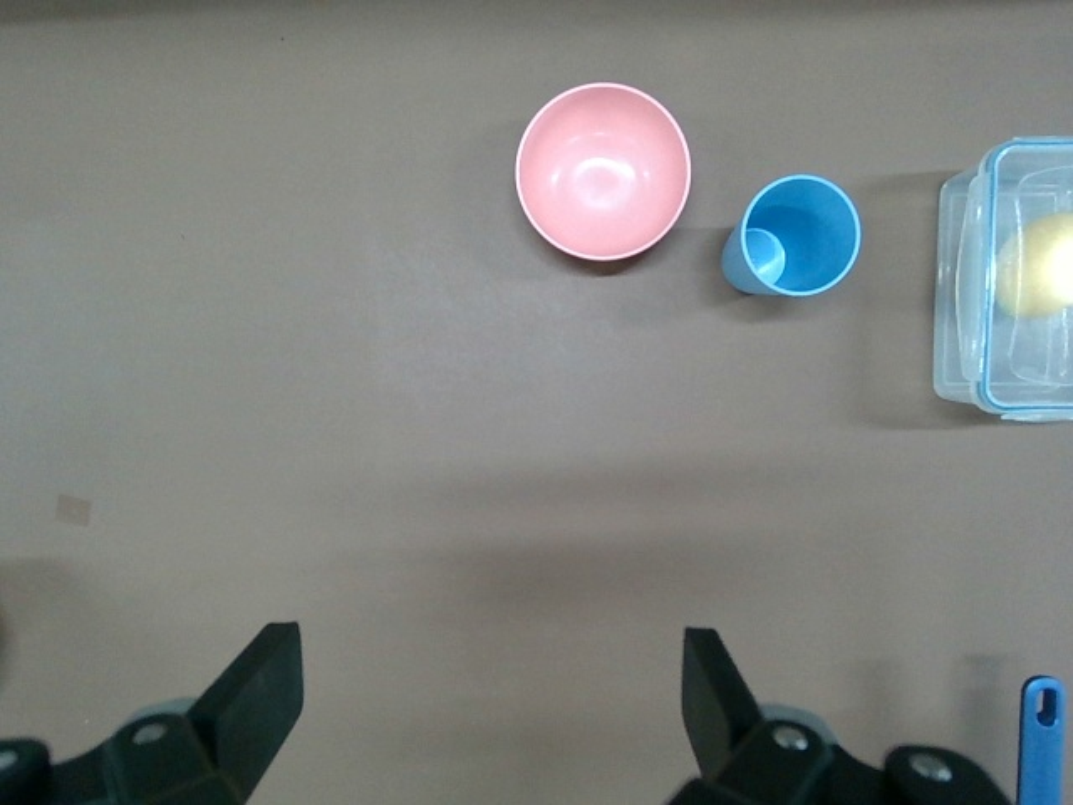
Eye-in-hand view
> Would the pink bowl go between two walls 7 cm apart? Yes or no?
no
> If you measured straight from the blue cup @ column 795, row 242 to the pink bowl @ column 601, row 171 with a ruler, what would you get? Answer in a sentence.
Going straight from the blue cup @ column 795, row 242 to the pink bowl @ column 601, row 171 covers 16.9 cm.
